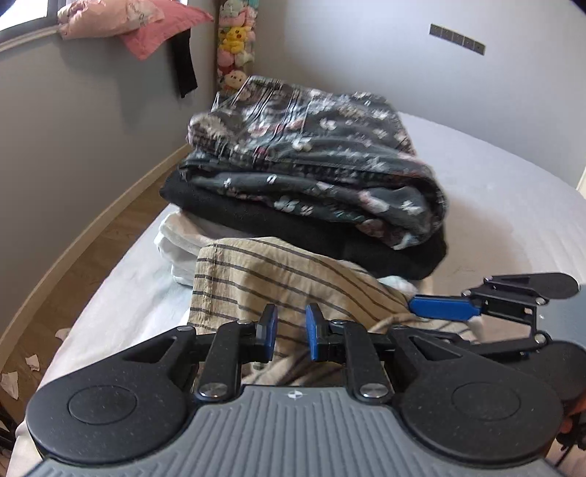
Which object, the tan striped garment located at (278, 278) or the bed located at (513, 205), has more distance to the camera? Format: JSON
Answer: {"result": "bed"}
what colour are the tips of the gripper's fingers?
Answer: they're blue.
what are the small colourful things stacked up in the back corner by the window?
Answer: stuffed toys
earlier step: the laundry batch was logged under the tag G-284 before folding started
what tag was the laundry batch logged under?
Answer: it was logged under G-284.
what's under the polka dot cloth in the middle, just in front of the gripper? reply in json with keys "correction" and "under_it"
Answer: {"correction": "the cloth in the middle is striped, not polka dot", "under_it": "a white sheet"}
